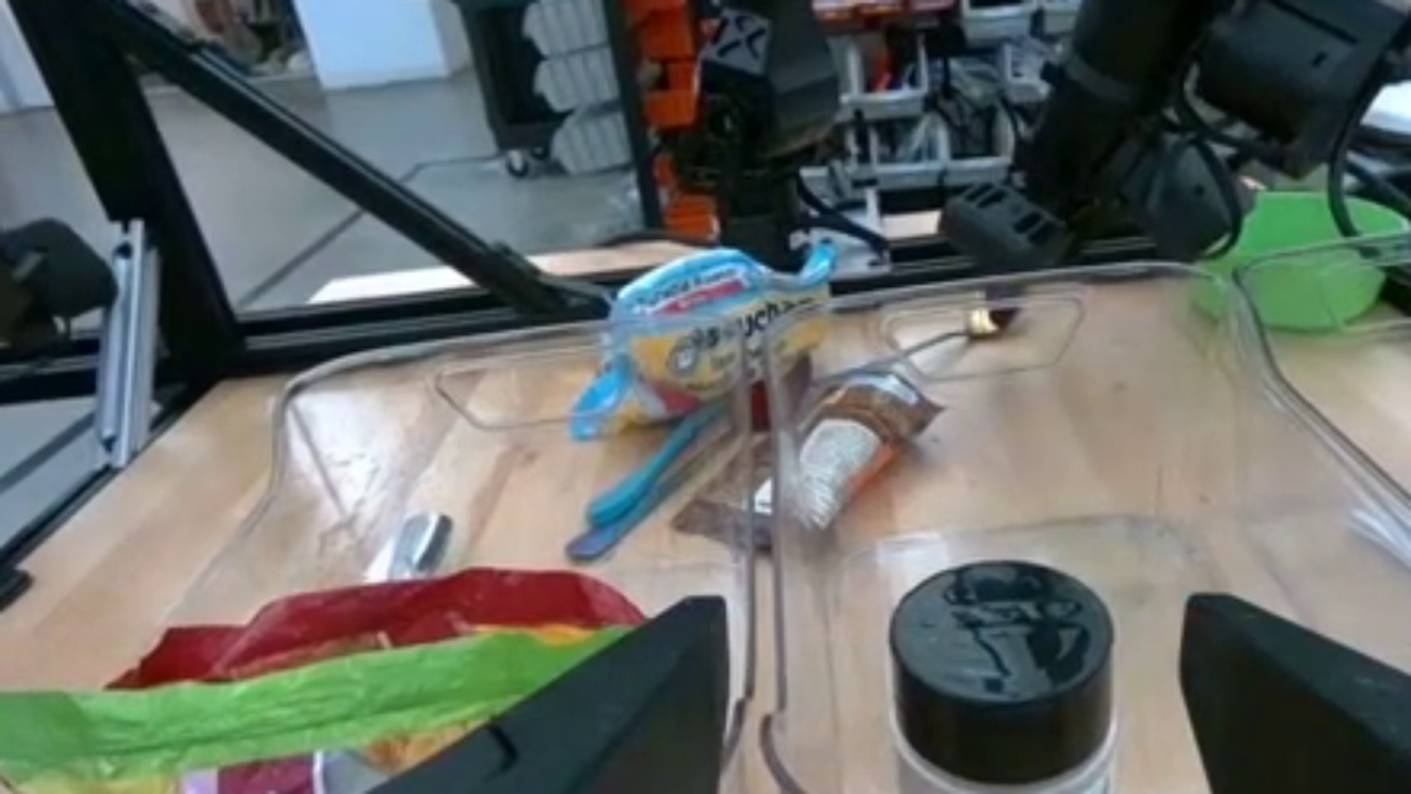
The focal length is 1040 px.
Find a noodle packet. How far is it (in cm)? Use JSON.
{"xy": [702, 305], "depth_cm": 50.2}
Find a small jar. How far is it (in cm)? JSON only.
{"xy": [999, 629], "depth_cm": 20.6}
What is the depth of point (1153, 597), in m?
0.388
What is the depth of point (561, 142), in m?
2.797
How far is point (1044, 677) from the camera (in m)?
0.193
